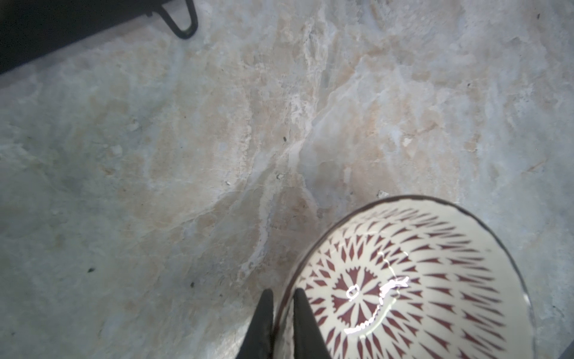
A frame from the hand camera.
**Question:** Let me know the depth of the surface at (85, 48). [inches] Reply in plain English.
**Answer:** About 4.7 in.

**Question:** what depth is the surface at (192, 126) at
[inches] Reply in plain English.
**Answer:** The surface at (192, 126) sits about 5.0 in away.

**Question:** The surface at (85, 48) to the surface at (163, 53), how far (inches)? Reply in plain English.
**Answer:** That's roughly 1.7 in.

